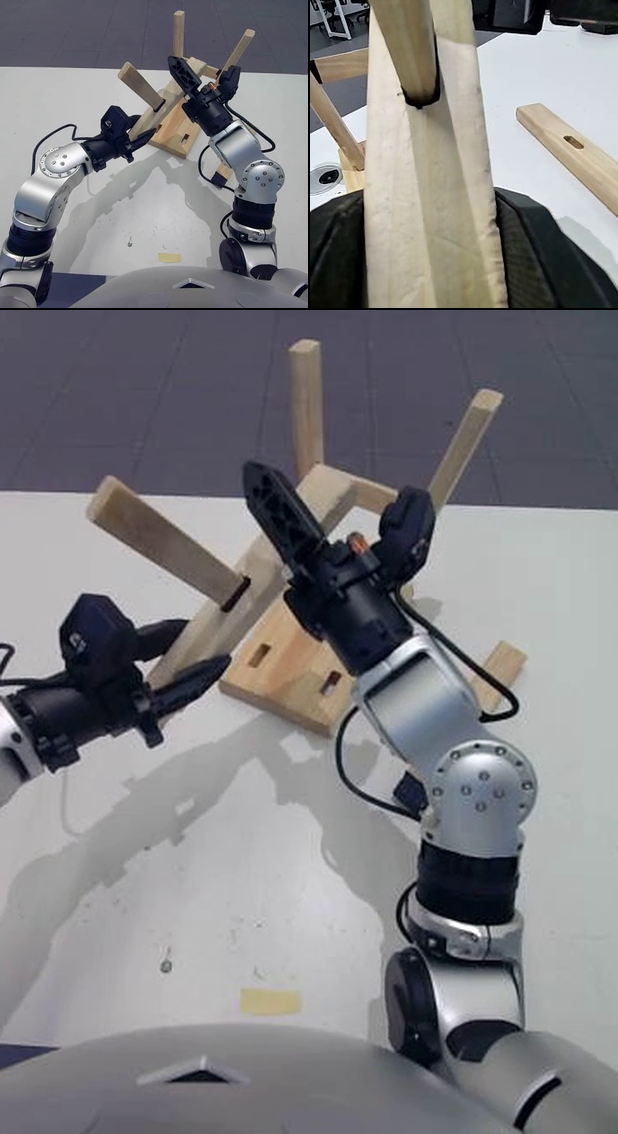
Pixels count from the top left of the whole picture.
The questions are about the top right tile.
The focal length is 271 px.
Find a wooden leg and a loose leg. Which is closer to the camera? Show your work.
Wooden leg: at (433, 233), depth ≈ 7.7 cm
Loose leg: at (595, 165), depth ≈ 29.5 cm
Compare the depths: 7.7 < 29.5
Closer to the camera: wooden leg
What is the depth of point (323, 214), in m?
0.07
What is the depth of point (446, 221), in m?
0.08
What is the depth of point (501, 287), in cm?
7.5
